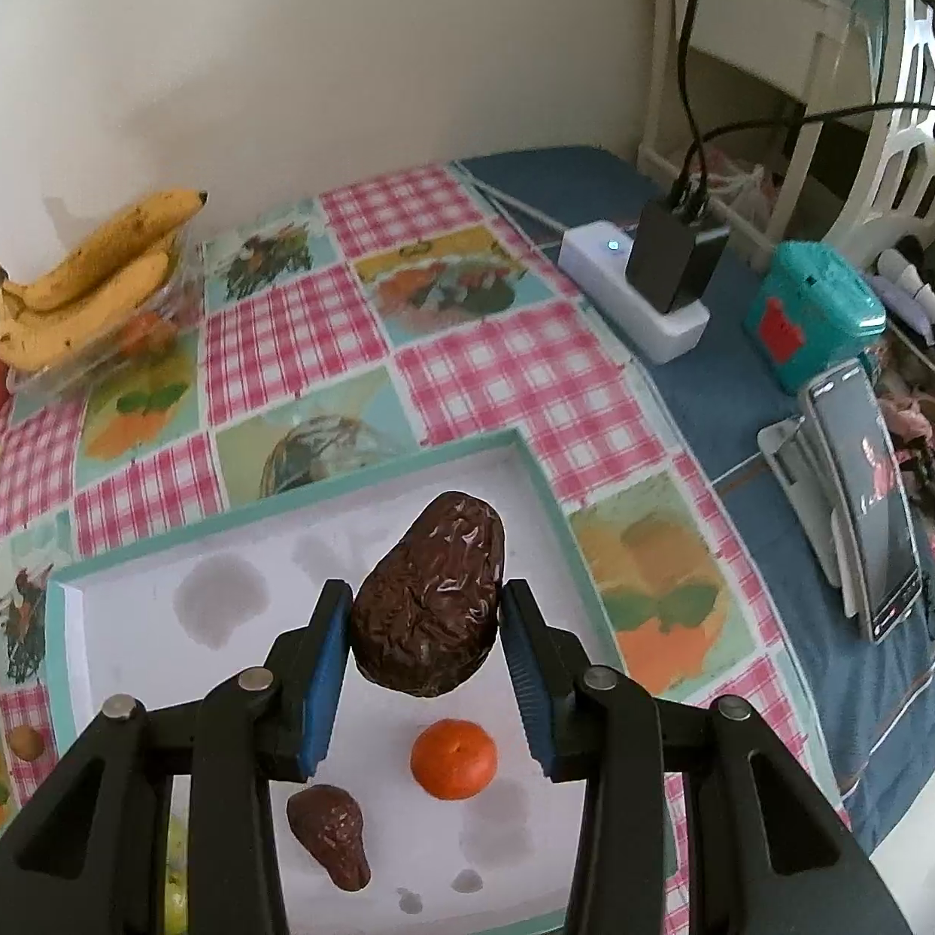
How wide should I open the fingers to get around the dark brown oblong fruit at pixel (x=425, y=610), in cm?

3.3 cm

